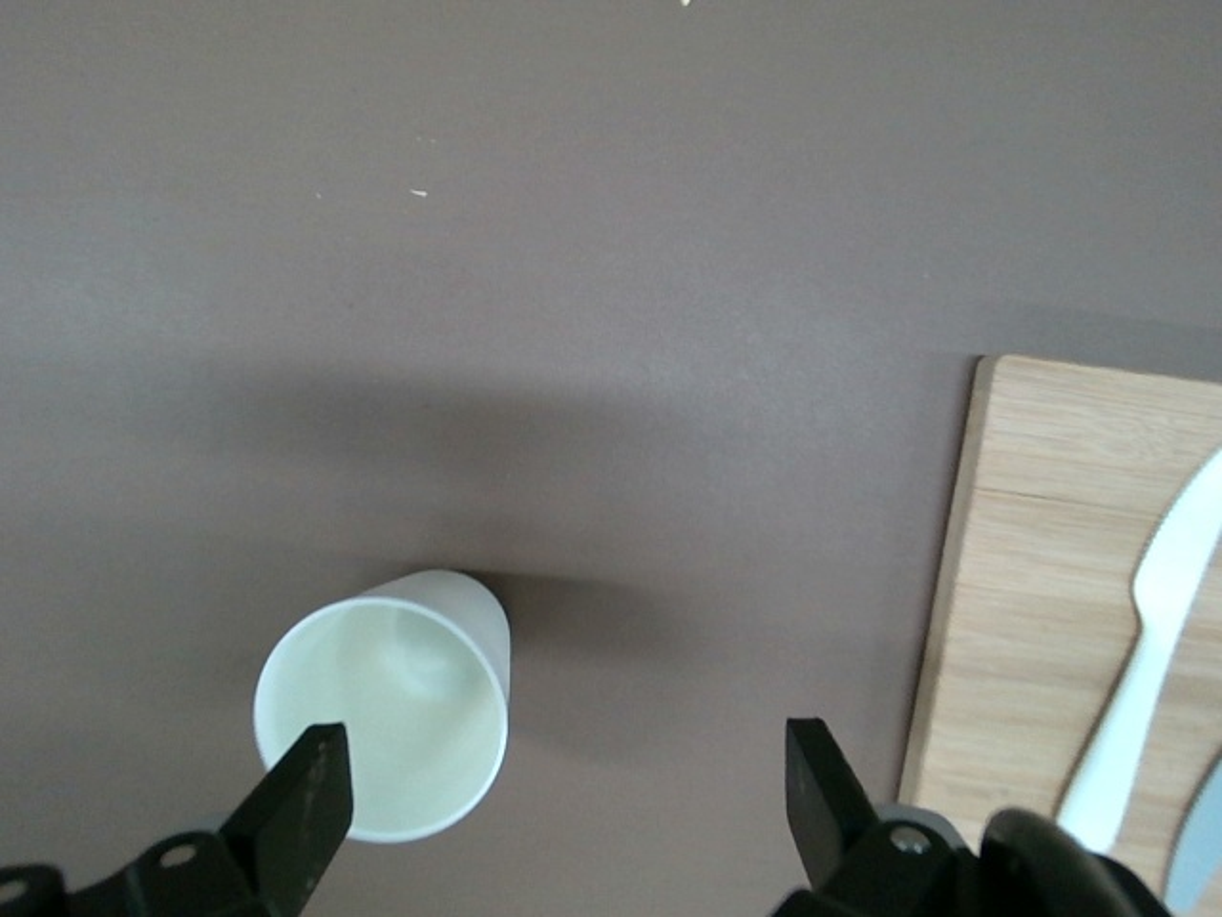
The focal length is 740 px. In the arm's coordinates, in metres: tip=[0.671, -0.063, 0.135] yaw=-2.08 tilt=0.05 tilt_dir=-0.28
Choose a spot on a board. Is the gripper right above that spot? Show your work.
Board: pixel (1070, 572)
Spot straight below the gripper: (589, 587)
Gap right in the picture ≈ 0.186 m
Gap up in the picture ≈ 0.006 m
Picture right, in the arm's axes = (cos(yaw), sin(yaw)) = (cos(-2.08), sin(-2.08)) = (-0.487, -0.873)
Picture up, in the arm's axes = (-sin(yaw), cos(yaw)) = (0.873, -0.487)
Move = gap right × picture right + gap up × picture up = 0.186 × (-0.487, -0.873) + 0.006 × (0.873, -0.487) = (-0.085, -0.165) m
Goal = tip + move = (0.671, -0.063) + (-0.085, -0.165) = (0.586, -0.228) m
Length of the move = √((-0.085)² + (-0.165)²) = 0.186 m
Lined up (within 0.02 m)? 0.186 ≥ 0.02, so no
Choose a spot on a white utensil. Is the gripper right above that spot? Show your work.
White utensil: pixel (1158, 633)
Spot straight below the gripper: (589, 587)
Gap right in the picture ≈ 0.219 m
Gap up in the picture ≈ -0.016 m
Picture right, in the arm's axes = (cos(yaw), sin(yaw)) = (cos(-2.08), sin(-2.08)) = (-0.487, -0.873)
Picture up, in the arm's axes = (-sin(yaw), cos(yaw)) = (0.873, -0.487)
Move = gap right × picture right + gap up × picture up = 0.219 × (-0.487, -0.873) + (-0.016) × (0.873, -0.487) = (-0.121, -0.183) m
Goal = tip + move = (0.671, -0.063) + (-0.121, -0.183) = (0.550, -0.246) m
Length of the move = √((-0.121)² + (-0.183)²) = 0.219 m
Lined up (within 0.02 m)? 0.219 ≥ 0.02, so no
